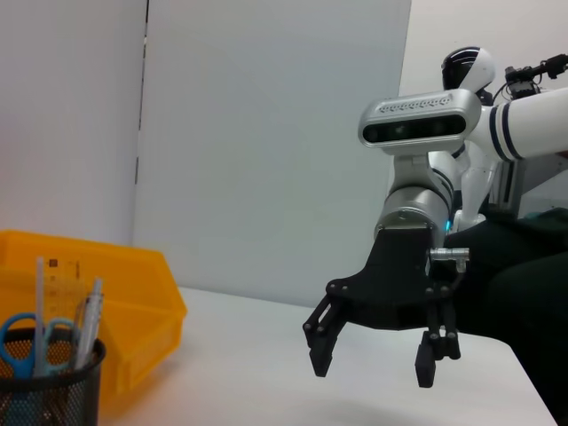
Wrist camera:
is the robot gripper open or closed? open
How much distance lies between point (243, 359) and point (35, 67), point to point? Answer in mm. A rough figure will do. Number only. 403
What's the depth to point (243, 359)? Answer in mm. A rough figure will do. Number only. 612
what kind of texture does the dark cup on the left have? a fine mesh
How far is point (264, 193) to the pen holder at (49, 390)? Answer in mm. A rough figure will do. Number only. 564
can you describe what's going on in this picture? a white and silver robot arm with a black two-fingered gripper hangs over a white tabletop, holding nothing. on the left there's a yellow-orange bin and a black cup with scissors and other stationery in it. pale panels stand behind the table, and part of another robot arm and some dark fabric show on the right.
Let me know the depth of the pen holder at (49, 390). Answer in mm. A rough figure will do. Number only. 303
